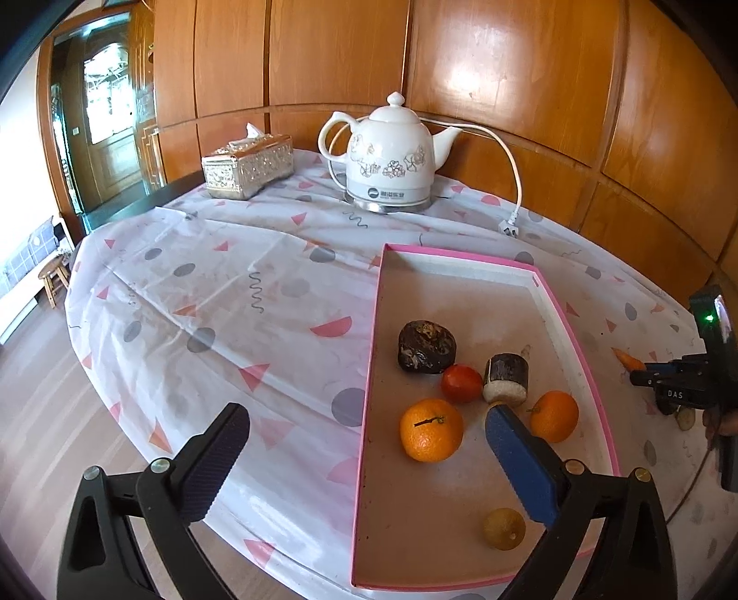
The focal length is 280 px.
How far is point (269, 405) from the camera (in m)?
0.192
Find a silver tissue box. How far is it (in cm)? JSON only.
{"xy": [242, 167], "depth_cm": 42.7}
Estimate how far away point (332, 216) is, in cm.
39.6
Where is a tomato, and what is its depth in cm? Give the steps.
Location: (460, 382)
Endpoints: (461, 364), (461, 403)
Apparent span = 403 - 364 = 39 px
Actual span ≈ 2.8 cm
Distance = focal length · actual span / apparent span = 280 · 2.8 / 39 = 20.1 cm
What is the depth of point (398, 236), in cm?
35.1
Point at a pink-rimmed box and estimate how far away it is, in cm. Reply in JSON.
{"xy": [419, 517], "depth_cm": 14.1}
